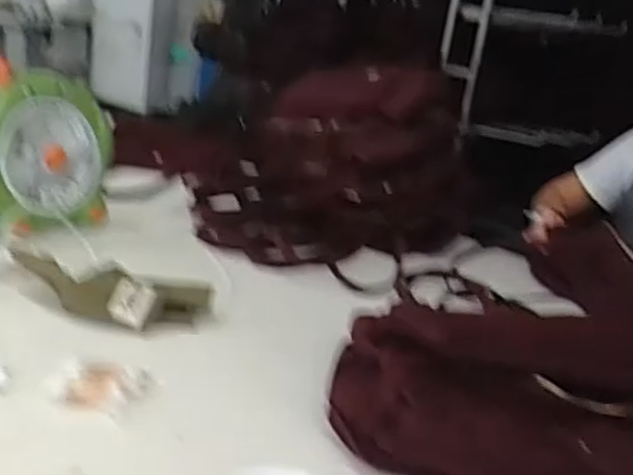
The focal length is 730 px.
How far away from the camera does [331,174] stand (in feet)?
4.416

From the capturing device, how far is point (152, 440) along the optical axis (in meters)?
0.724

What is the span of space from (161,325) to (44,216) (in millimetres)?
326

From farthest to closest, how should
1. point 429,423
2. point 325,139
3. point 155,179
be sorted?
point 155,179 → point 325,139 → point 429,423

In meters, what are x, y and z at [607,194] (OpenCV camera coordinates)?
(0.620, -0.093, 1.548)

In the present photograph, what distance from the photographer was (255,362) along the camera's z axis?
2.816 feet

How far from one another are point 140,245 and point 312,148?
373mm

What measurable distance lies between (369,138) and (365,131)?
0.053 ft

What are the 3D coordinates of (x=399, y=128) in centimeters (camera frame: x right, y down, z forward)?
(15.5, -20.4, 136.2)

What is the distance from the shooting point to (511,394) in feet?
2.357

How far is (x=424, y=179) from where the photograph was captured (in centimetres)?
134.6

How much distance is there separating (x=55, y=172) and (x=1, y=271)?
30.2cm

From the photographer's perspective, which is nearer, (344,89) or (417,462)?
(417,462)

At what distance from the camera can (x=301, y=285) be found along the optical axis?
3.782 ft

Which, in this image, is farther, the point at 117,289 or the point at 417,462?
the point at 117,289

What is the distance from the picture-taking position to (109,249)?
1.196 m

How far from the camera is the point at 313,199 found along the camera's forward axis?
136.0 centimetres

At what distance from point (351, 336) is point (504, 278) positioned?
0.444 meters

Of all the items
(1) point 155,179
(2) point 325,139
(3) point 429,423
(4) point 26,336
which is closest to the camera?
(3) point 429,423

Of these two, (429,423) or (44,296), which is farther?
(44,296)

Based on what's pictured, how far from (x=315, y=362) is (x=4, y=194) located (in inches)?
23.39

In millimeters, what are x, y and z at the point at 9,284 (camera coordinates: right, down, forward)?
(-417, 64, 989)

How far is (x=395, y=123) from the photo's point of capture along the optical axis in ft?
4.488
